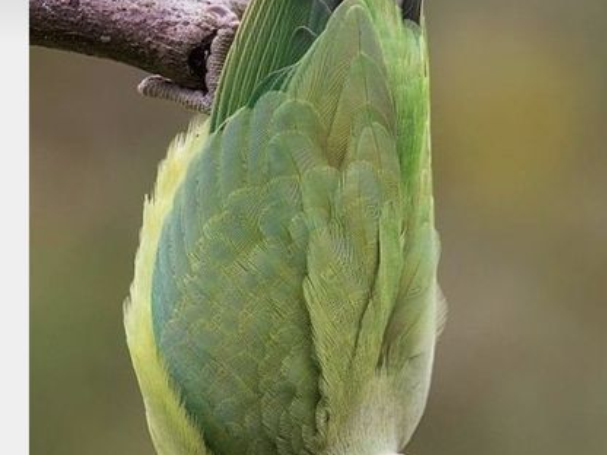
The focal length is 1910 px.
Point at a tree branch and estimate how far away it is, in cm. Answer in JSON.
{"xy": [140, 22], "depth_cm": 47.3}
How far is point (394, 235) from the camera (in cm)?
46.6
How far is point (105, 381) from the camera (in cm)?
51.9
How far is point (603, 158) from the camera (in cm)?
52.1
